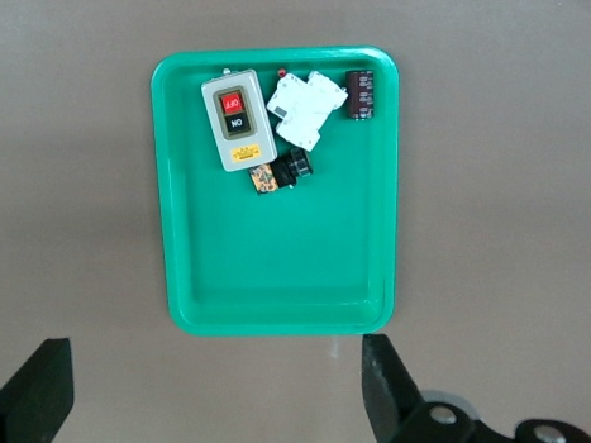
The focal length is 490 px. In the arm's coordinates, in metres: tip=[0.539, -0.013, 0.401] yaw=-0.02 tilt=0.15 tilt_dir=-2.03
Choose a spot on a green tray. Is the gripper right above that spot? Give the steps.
Green tray: at (290, 261)
Where the gripper would land: (262, 142)
Error right in the image ≈ 0.028 m
Error up in the image ≈ -0.154 m
Image right, in the arm's axes = (cos(yaw), sin(yaw)) = (cos(-0.02), sin(-0.02)) = (1.000, -0.020)
Image up, in the arm's axes = (-sin(yaw), cos(yaw)) = (0.020, 1.000)
Move = error right × image right + error up × image up = 0.028 × (1.000, -0.020) + (-0.154) × (0.020, 1.000) = (0.025, -0.155) m
Goal = tip + move = (0.539, -0.013) + (0.025, -0.155) = (0.564, -0.168) m
Distance to move = √(0.025² + (-0.155)²) = 0.157 m
Lined up (within 0.02 m)? 0.157 ≥ 0.02, so no
